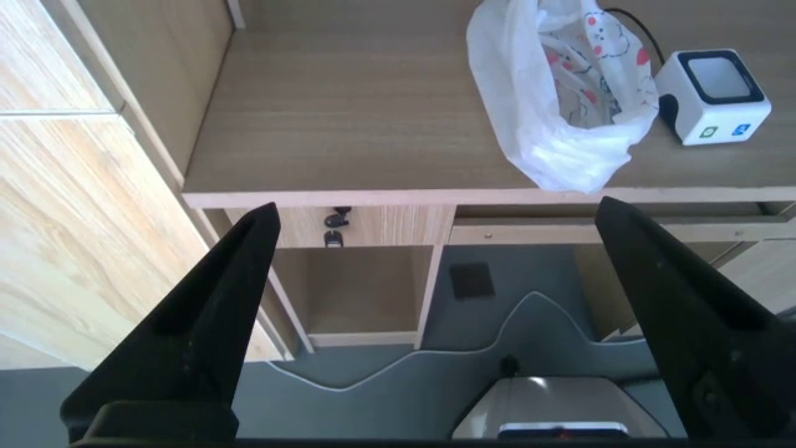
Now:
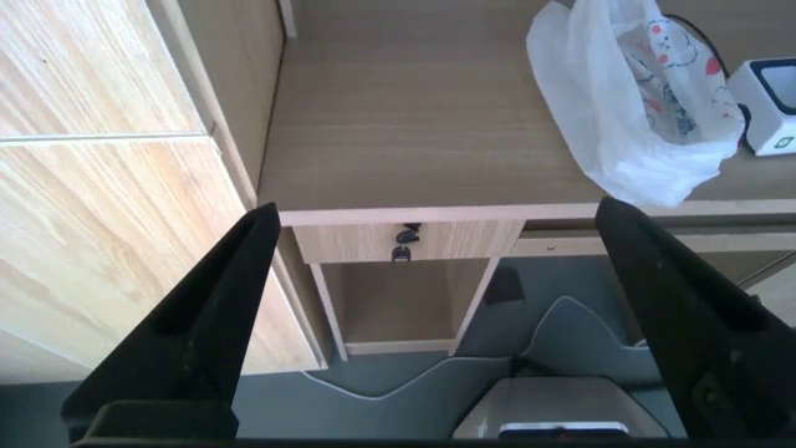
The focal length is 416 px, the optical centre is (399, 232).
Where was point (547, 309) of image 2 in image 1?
[516, 304]
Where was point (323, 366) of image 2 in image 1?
[288, 357]
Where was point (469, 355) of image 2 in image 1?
[435, 348]
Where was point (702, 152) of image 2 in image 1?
[606, 136]
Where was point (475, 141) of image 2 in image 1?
[407, 128]
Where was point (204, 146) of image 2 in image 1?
[115, 124]
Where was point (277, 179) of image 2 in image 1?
[208, 163]
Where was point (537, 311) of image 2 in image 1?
[506, 306]
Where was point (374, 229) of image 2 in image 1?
[306, 213]
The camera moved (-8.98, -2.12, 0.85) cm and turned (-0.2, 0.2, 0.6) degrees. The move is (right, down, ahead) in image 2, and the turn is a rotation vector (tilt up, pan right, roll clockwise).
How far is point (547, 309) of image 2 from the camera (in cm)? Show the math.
Match in image 1: (516, 304)
Lens distortion: small
Without the rotation = (516, 304) rotated by (0.2, -0.2, -0.6) degrees = (515, 301)
Disparity in x = 515 - 547 = -32 px
Pixels from centre = 515 - 399 = 116 px
Depth = (focal length · move right - pixels from centre · move ahead) / disparity = (416 · (-8.98) - 116 · 0.85) / (-32) = (-3735.68 - 98.6) / (-32) = -3834.28 / (-32) = 119.8 cm
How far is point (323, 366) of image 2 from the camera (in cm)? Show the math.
Match in image 1: (288, 357)
Lens distortion: small
Without the rotation = (288, 357) rotated by (0.2, -0.2, -0.6) degrees = (288, 357)
Disparity in x = 288 - 323 = -35 px
Pixels from centre = 288 - 399 = -111 px
Depth = (focal length · move right - pixels from centre · move ahead) / disparity = (416 · (-8.98) - (-111) · 0.85) / (-35) = (-3735.68 - (-94.35)) / (-35) = -3641.33 / (-35) = 104.0 cm
